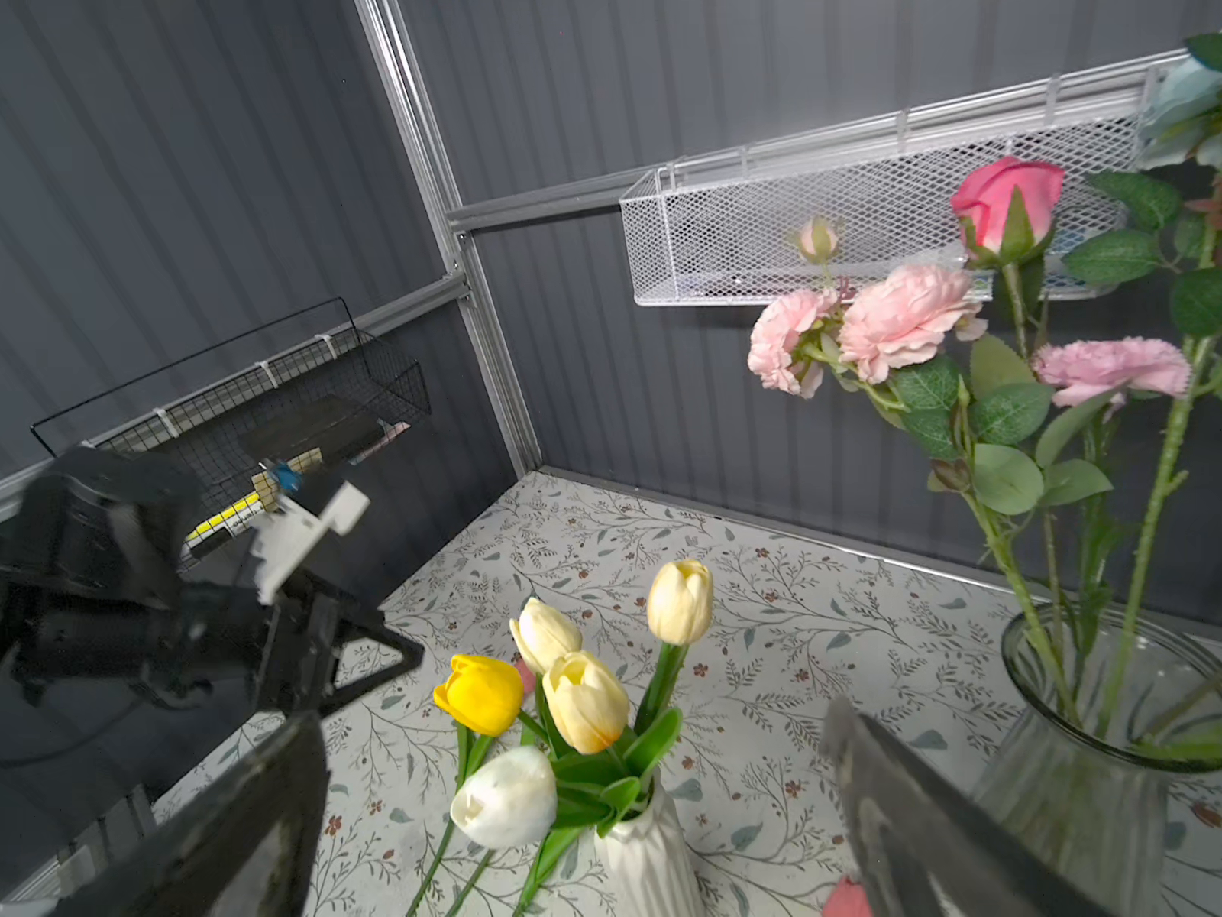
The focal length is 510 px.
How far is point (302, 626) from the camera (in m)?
0.315
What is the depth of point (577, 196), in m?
0.682
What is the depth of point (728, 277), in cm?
50.8
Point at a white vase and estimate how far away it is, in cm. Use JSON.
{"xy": [642, 851], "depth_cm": 32.1}
